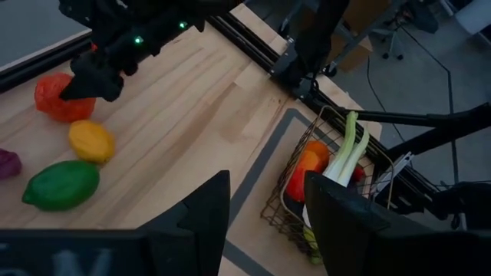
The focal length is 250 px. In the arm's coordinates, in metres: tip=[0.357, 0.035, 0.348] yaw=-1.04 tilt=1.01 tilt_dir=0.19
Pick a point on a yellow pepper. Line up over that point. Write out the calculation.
Yellow pepper: pixel (90, 139)
Going straight down, the gripper lands at: (146, 265)
Gap right in the picture ≈ -0.122 m
Gap up in the picture ≈ 0.160 m
Picture right, in the arm's axes = (cos(yaw), sin(yaw)) = (cos(-1.04), sin(-1.04)) = (0.506, -0.862)
Picture up, in the arm's axes = (-sin(yaw), cos(yaw)) = (0.862, 0.506)
Move = gap right · picture right + gap up · picture up = -0.122 · (0.506, -0.862) + 0.160 · (0.862, 0.506) = (0.076, 0.186) m
Goal = tip + move = (0.357, 0.035) + (0.076, 0.186) = (0.433, 0.221) m
Length of the move = √(0.076² + 0.186²) = 0.201 m
Lined up to begin with (within 0.02 m)? 0.201 ≥ 0.02, so no
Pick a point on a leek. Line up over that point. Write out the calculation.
Leek: pixel (334, 168)
Going straight down, the gripper lands at: (146, 265)
Gap right in the picture ≈ 0.267 m
Gap up in the picture ≈ 0.155 m
Picture right, in the arm's axes = (cos(yaw), sin(yaw)) = (cos(-1.04), sin(-1.04)) = (0.506, -0.862)
Picture up, in the arm's axes = (-sin(yaw), cos(yaw)) = (0.862, 0.506)
Move = gap right · picture right + gap up · picture up = 0.267 · (0.506, -0.862) + 0.155 · (0.862, 0.506) = (0.269, -0.152) m
Goal = tip + move = (0.357, 0.035) + (0.269, -0.152) = (0.626, -0.117) m
Length of the move = √(0.269² + (-0.152)²) = 0.309 m
Lined up to begin with (within 0.02 m)? 0.309 ≥ 0.02, so no
